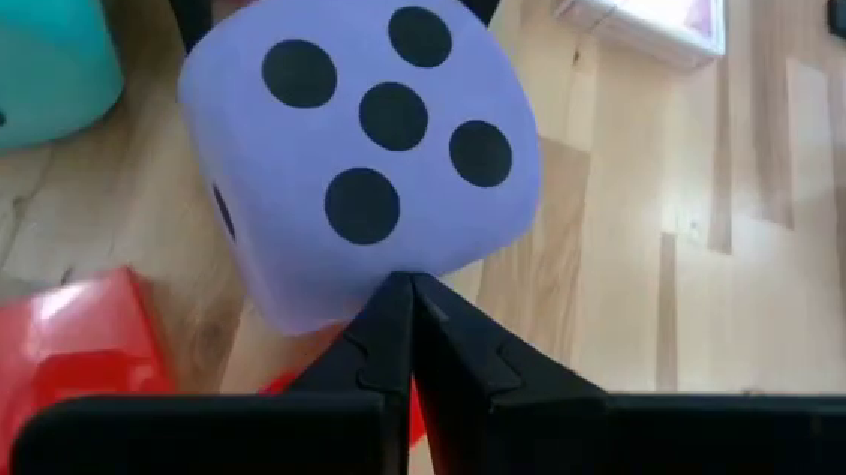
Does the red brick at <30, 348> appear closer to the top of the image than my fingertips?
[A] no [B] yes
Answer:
A
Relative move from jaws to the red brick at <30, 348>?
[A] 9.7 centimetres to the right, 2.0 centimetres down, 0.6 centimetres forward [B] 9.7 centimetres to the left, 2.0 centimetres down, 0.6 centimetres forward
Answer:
B
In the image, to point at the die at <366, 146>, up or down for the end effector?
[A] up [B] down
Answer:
A
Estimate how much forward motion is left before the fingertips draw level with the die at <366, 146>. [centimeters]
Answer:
0.9 centimetres
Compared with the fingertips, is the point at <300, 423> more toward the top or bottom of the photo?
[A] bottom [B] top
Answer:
A
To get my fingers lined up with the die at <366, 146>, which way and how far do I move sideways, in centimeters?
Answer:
1.1 centimetres to the left
